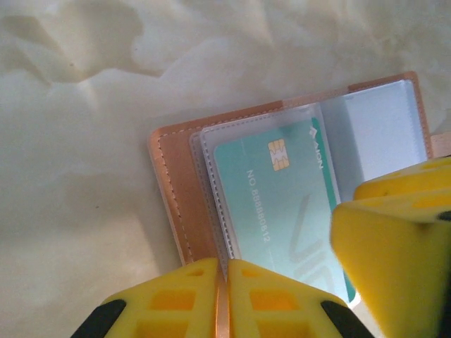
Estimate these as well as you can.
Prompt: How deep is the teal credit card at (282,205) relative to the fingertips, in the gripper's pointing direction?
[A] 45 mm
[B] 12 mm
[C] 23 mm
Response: [C] 23 mm

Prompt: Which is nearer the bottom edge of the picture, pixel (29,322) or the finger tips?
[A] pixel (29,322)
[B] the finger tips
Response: [A] pixel (29,322)

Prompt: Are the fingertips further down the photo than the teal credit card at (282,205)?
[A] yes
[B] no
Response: [A] yes

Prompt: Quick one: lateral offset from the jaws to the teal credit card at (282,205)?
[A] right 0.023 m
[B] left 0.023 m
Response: [A] right 0.023 m

